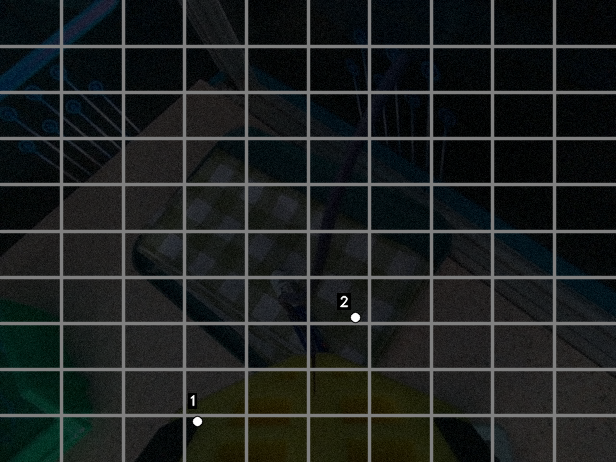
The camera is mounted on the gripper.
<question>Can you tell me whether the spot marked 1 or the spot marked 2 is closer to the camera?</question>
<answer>spot marked 1</answer>
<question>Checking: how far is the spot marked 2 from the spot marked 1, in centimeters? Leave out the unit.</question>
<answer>29.0</answer>
